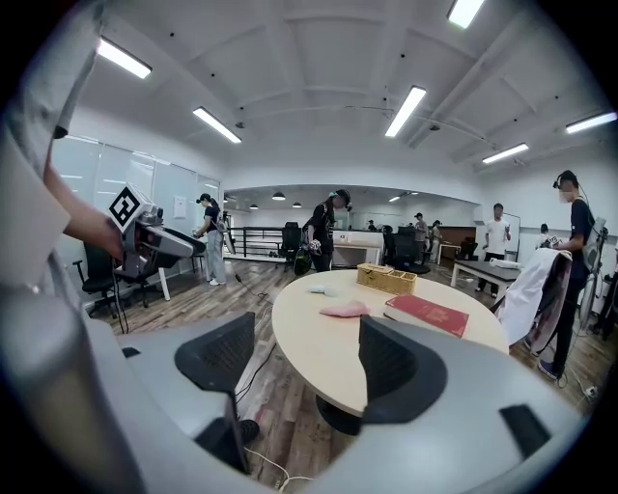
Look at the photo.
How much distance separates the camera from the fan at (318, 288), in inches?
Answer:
26.6 inches
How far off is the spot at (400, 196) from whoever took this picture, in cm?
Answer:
490.8 centimetres
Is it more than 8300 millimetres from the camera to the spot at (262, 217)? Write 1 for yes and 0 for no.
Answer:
0
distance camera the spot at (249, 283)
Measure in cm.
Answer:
261.8 centimetres
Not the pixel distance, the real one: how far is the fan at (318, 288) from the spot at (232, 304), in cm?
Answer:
173.0 centimetres
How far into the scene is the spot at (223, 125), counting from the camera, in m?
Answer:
1.918 metres
